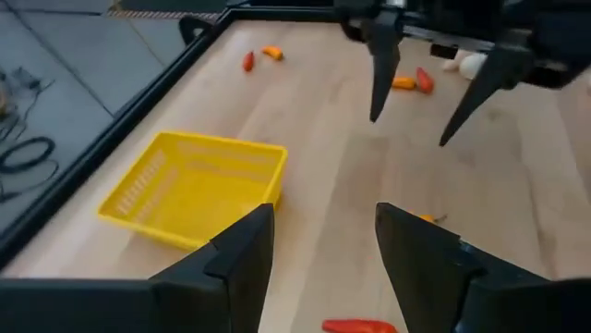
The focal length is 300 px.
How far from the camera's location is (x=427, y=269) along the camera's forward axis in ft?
0.24

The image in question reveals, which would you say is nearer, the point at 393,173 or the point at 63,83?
the point at 393,173

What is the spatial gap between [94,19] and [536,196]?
3.73 m

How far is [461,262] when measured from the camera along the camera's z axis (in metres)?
0.06

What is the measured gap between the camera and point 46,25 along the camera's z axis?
2936 mm

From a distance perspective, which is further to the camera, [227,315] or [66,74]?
[66,74]

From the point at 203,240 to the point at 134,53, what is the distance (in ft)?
8.41

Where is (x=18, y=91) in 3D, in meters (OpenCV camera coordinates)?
(-2.074, -0.579, 2.195)

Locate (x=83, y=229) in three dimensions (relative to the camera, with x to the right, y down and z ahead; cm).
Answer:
(-23.4, 6.6, 32.3)

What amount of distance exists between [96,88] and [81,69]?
1.216 ft

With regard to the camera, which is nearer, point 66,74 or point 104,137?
point 104,137

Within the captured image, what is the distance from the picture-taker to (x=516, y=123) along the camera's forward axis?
34.9 centimetres

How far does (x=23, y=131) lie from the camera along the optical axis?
1.87 m

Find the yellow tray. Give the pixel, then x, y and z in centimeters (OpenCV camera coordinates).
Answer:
(188, 189), at (-12.4, 2.2, 34.0)

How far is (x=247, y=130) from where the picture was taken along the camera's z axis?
0.39 meters

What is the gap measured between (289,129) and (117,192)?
205 mm

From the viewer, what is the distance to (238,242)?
72 mm

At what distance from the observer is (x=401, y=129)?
365 millimetres
